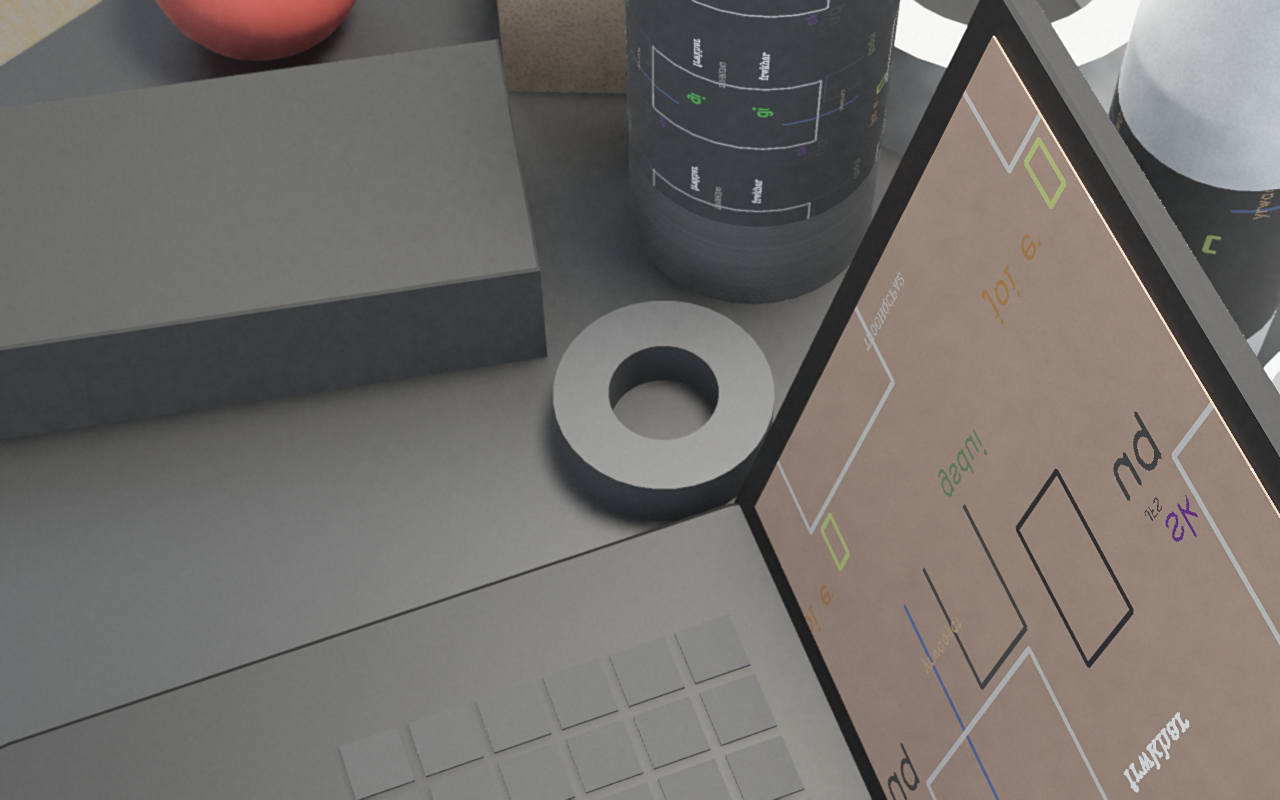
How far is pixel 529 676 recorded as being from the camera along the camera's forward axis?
0.594m

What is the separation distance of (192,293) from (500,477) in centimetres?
10.3

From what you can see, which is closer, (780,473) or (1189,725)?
(1189,725)

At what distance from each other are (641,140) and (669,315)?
52 millimetres

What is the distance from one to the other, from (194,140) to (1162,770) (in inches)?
13.53

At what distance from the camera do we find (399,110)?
0.653 m

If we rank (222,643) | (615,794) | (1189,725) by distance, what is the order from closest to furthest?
(1189,725) → (615,794) → (222,643)

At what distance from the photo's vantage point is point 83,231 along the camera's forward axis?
631 millimetres

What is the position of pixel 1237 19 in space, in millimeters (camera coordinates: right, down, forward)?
(140, -89, 515)

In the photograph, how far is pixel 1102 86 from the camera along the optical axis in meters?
0.675

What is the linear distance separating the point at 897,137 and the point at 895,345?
0.184 meters

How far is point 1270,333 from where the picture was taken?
2.180 ft

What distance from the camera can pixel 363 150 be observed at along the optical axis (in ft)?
2.116

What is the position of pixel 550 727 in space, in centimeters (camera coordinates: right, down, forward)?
(-2.4, 8.7, 58.7)

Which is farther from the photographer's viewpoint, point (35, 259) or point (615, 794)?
point (35, 259)

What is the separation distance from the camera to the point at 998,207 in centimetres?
47.6

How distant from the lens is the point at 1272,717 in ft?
1.370

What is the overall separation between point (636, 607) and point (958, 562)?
0.390 ft

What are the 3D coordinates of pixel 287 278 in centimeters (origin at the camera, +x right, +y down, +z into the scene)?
(-10.0, -3.4, 62.1)

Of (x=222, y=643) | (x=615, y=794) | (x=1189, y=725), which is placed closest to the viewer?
(x=1189, y=725)

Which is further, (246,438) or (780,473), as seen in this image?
(246,438)

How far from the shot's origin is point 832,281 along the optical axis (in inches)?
26.61

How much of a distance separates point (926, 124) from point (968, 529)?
94mm
